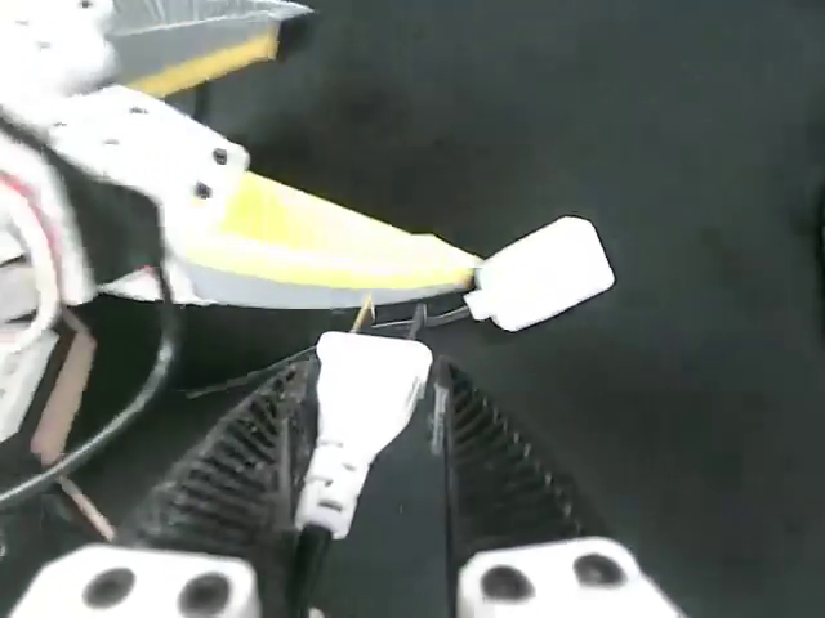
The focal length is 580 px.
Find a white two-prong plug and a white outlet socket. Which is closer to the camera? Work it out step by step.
White two-prong plug: pixel (364, 393), depth ≈ 12.7 cm
White outlet socket: pixel (542, 273), depth ≈ 23.3 cm
Comparison: 12.7 < 23.3
Answer: white two-prong plug
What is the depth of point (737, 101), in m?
0.243
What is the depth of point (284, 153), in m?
0.238
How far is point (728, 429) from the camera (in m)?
0.273
